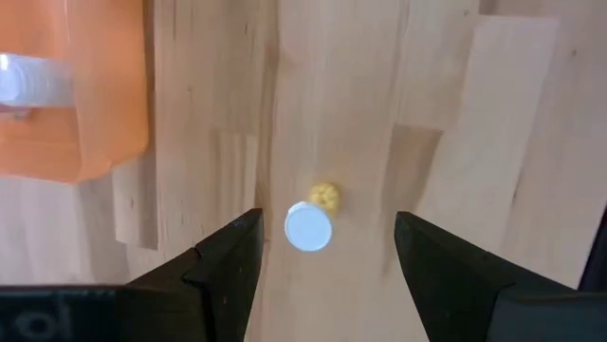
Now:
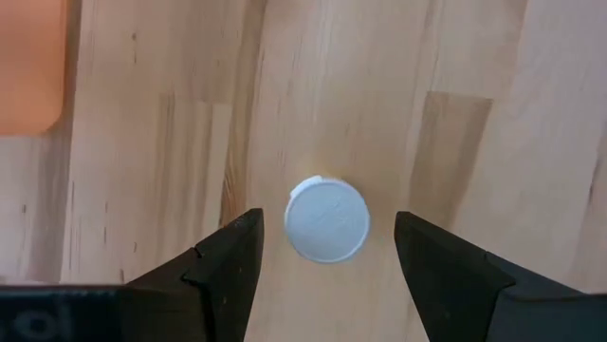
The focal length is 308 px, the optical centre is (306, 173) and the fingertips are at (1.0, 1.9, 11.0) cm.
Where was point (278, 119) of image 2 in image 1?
[289, 146]
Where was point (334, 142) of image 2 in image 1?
[328, 162]
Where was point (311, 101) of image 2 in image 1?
[311, 133]
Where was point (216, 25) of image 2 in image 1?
[244, 80]
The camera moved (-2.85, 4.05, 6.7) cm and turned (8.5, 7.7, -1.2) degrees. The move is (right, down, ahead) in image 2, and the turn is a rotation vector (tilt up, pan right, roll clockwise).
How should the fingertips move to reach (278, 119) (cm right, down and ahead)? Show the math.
Match in image 1: (289, 146)
Lens distortion: small
Corrected for the turn = (289, 146) rotated by (-8.5, -7.7, 1.2) degrees = (247, 191)
Shift in y = 191 - 119 = 72 px
Pixels from centre = 191 - 173 = 18 px
Depth = (focal length * move down - pixels from centre * move ahead) / shift = (308 * 4.05 - 18 * 6.7) / 72 = (1247.4 - 120.6) / 72 = 1126.8 / 72 = 15.6 cm
Right of the camera = (x - centre x) * depth / focal length = (278 - 306) * 15.6 / 308 = -1.4 cm
Down from the camera = (y - centre y) * depth / focal length = (119 - 173) * 15.6 / 308 = -2.7 cm
Offset = (right, down, depth) - fingertips = (-1.4, -2.7, 15.6) - (1.0, 1.9, 11.0) = (-2.4, -4.6, 4.6) cm
Is that point where the fingertips would close? no
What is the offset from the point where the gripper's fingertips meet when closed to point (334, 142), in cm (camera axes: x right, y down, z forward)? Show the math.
Match in image 1: (328, 162)
Lens distortion: small
Corrected for the turn = (328, 162) rotated by (-8.5, -7.7, 1.2) degrees = (286, 208)
Shift in y = 208 - 142 = 66 px
Pixels from centre = 208 - 173 = 35 px
Depth = (focal length * move down - pixels from centre * move ahead) / shift = (308 * 4.05 - 35 * 6.7) / 66 = (1247.4 - 234.5) / 66 = 1012.9 / 66 = 15.3 cm
Right of the camera = (x - centre x) * depth / focal length = (334 - 306) * 15.3 / 308 = 1.4 cm
Down from the camera = (y - centre y) * depth / focal length = (142 - 173) * 15.3 / 308 = -1.5 cm
Offset = (right, down, depth) - fingertips = (1.4, -1.5, 15.3) - (1.0, 1.9, 11.0) = (0.4, -3.4, 4.3) cm
Is that point where the fingertips would close? no
